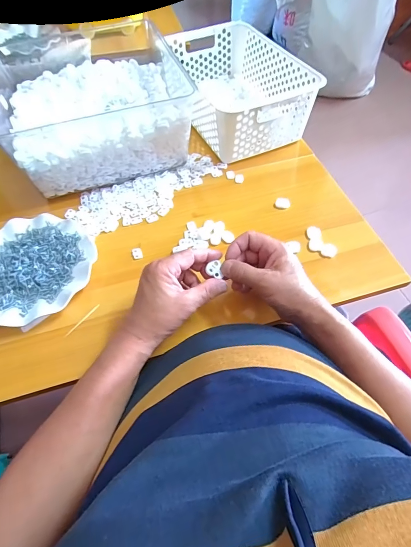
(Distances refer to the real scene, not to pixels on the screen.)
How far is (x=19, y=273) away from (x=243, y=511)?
0.425 meters

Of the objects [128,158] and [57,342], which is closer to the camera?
[57,342]

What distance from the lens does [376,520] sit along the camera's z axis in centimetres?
16.0

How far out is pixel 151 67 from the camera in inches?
25.27

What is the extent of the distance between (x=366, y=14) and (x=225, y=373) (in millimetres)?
1568

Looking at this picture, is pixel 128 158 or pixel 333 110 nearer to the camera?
pixel 128 158

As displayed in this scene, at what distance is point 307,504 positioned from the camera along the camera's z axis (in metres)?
0.174

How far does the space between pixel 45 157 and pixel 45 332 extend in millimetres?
259

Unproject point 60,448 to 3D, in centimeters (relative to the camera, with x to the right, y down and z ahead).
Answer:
(-13.5, 16.2, 30.6)

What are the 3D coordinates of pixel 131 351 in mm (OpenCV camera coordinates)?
(-78, 82, 346)

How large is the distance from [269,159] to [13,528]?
2.032ft

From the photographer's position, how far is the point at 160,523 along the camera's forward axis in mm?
172

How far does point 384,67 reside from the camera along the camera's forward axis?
158.1 cm

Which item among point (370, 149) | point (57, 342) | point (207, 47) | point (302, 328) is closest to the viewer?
point (302, 328)

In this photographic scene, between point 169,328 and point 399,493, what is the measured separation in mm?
242

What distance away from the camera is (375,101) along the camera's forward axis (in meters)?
1.619

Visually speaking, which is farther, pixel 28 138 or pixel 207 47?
pixel 207 47

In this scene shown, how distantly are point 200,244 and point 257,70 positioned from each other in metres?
0.449

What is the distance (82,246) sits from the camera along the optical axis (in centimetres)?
48.4

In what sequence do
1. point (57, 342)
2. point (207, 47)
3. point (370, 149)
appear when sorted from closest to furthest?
1. point (57, 342)
2. point (207, 47)
3. point (370, 149)

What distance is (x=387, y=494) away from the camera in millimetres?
174

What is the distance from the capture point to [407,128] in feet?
5.344

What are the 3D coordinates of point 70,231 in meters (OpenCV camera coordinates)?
(-0.206, -0.063, 0.503)
